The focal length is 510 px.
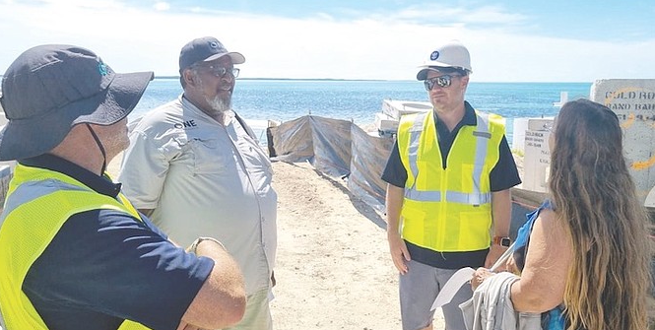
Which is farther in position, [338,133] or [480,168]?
[338,133]

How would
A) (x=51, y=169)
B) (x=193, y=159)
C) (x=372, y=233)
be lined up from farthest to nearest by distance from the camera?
(x=372, y=233) → (x=193, y=159) → (x=51, y=169)

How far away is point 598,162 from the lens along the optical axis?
1888 mm

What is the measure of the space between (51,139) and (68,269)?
349 millimetres

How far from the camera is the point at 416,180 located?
3167 mm

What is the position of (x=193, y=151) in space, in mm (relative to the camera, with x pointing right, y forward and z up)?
(-736, 2810, 76)

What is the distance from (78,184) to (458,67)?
2.45 metres

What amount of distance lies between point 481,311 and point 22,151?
5.83 feet

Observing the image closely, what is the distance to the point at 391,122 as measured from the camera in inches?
423

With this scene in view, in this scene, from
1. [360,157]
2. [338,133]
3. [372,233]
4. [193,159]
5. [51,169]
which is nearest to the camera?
[51,169]

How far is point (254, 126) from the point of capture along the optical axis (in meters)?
19.9

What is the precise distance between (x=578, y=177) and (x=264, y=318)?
1.89 metres

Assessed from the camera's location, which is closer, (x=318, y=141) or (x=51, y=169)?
(x=51, y=169)

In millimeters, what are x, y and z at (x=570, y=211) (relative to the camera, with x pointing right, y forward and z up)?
(884, 1859, -168)

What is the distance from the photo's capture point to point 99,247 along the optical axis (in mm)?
1145

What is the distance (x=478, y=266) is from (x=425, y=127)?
36.1 inches

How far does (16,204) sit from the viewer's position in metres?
1.21

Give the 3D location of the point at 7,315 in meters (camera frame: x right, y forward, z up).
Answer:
(-0.78, 1.24, -0.37)

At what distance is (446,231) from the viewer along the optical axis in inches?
121

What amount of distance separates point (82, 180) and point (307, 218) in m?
6.57

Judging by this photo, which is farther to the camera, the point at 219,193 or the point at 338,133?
the point at 338,133

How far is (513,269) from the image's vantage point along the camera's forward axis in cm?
223

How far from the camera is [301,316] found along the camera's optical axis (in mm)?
4802
